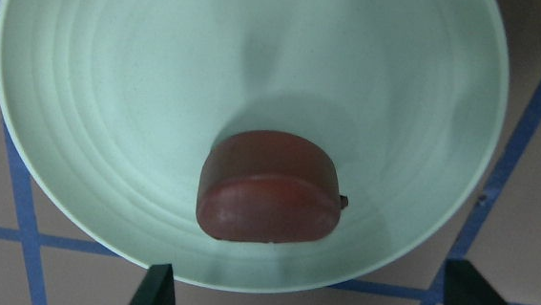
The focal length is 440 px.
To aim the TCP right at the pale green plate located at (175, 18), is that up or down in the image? up
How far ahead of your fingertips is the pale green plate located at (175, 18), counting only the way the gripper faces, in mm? 27
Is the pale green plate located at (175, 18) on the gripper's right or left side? left
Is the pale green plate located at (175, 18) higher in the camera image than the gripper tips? yes
